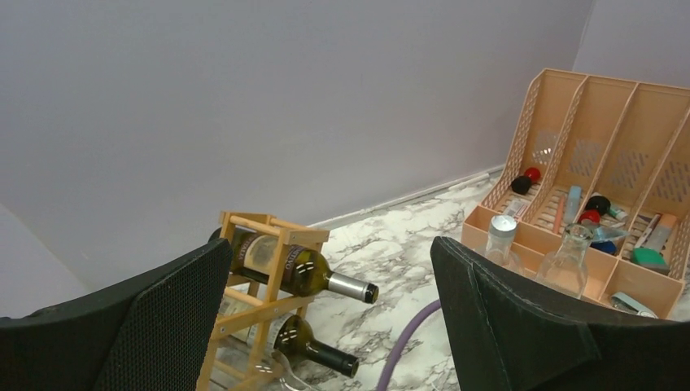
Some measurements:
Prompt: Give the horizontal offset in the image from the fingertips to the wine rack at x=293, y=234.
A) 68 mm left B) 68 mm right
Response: A

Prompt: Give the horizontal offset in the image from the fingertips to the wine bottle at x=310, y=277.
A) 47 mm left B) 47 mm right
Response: A

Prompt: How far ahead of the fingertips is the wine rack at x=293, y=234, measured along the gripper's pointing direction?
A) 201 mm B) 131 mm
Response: A

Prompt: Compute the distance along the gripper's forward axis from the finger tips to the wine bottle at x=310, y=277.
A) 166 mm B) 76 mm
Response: A

